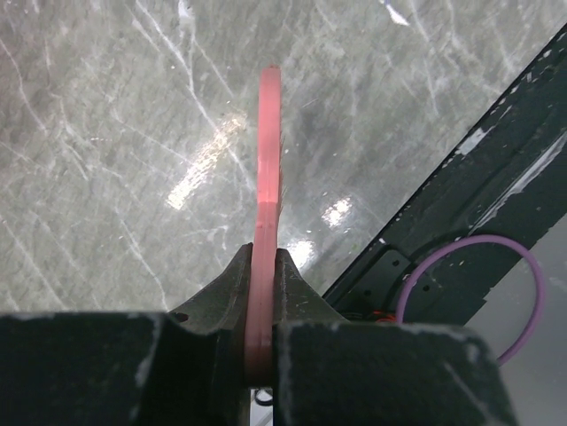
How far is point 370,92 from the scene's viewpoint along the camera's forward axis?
30.9 centimetres

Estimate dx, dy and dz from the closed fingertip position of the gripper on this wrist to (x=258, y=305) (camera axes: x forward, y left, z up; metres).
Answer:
(-0.060, 0.000, -0.005)

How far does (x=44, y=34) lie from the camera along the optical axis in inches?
12.07

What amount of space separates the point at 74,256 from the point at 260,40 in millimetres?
275

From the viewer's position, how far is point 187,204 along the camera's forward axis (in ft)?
1.095

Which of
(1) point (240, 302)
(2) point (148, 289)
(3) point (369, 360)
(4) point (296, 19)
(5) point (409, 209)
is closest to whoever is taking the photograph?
(3) point (369, 360)

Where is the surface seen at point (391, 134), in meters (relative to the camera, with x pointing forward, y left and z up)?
(0.316, -0.099, 0.074)

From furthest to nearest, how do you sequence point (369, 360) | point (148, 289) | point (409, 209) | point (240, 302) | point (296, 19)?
point (148, 289)
point (409, 209)
point (296, 19)
point (240, 302)
point (369, 360)

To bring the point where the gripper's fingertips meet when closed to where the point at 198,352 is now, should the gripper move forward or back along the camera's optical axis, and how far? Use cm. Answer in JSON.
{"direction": "back", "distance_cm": 10.2}

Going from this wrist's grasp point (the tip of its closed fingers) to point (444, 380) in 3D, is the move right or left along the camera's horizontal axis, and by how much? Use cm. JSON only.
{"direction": "right", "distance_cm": 2.1}

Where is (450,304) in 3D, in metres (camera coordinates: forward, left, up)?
(0.340, -0.166, -0.088)

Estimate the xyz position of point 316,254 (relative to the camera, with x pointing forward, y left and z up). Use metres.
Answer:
(0.340, -0.034, -0.038)

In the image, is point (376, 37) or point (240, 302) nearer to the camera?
point (240, 302)

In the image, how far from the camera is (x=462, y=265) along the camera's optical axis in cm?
33.3

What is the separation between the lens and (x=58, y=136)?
324mm

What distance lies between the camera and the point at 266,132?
15.2 centimetres

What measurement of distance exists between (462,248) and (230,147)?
0.787 feet

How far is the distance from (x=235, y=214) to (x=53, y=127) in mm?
189

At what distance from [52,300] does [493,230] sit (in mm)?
446

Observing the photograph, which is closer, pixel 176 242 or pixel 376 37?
pixel 376 37

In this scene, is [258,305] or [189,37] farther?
[189,37]

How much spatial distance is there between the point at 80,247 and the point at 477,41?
0.417 metres

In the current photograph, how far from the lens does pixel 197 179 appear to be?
0.329 m

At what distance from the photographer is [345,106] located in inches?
12.28

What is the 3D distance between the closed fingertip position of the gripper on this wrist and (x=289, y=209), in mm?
185

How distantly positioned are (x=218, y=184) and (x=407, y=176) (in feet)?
0.584

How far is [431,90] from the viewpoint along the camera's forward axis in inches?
12.08
